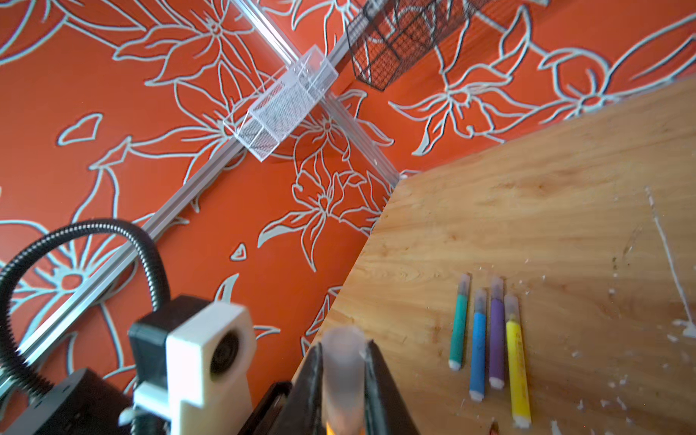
Camera-to-surface at (578, 111) range?
A) 488mm
B) 874mm
-> A
Camera-to-surface at (243, 99) range?
A) 648mm
B) 446mm
C) 307mm
-> A
Camera-to-surface at (229, 68) range?
A) 637mm
B) 1006mm
-> A
Camera-to-surface at (200, 199) range?
A) 568mm
B) 4221mm
C) 2163mm
D) 1108mm
-> A
Camera-to-surface at (76, 374) range?
A) 380mm
B) 157mm
C) 244mm
-> B
Camera-to-surface at (46, 309) range?
A) 227mm
B) 426mm
C) 64mm
D) 121mm
-> B
Would you say the surface at (333, 79) sits under 260mm away from the camera?
A) No
B) Yes
-> A
How much is the distance from the surface at (200, 199) to the surface at (578, 111)?
A) 790mm
B) 255mm
C) 145mm
D) 448mm
-> A
